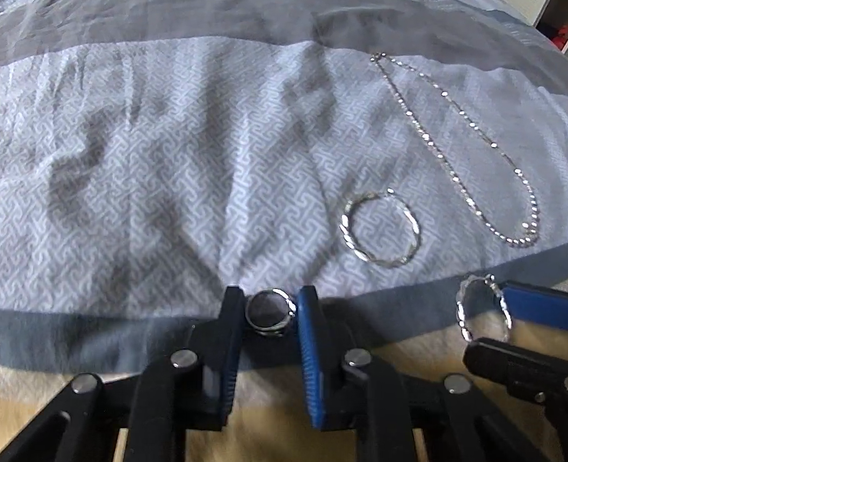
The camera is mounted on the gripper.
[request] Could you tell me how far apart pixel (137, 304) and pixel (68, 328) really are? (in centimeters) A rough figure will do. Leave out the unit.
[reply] 3
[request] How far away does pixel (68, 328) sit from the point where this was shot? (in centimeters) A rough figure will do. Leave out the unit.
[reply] 10
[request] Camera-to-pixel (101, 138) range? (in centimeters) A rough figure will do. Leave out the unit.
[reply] 14
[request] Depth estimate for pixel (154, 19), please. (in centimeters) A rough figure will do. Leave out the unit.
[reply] 21
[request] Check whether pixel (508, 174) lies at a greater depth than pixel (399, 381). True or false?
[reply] True
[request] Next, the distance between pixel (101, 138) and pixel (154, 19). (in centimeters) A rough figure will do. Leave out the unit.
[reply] 14
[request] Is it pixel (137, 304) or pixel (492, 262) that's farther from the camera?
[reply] pixel (492, 262)
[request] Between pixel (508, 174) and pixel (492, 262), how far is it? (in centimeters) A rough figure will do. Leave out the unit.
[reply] 8
